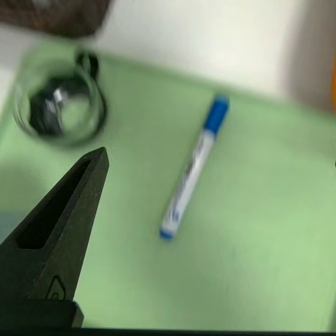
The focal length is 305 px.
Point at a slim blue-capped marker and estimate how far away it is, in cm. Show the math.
Position in the image: (193, 168)
Endpoints: (163, 239), (224, 95)
Size in the image = √((224 − 163)² + (239 − 95)²) = 156 px
Real size ≈ 15.6 cm
Distance = focal length × real size / size in the image = 305 × 15.6 / 156 = 30.5 cm
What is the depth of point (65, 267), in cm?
8.6
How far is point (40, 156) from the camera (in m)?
0.323
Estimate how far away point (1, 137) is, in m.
0.330
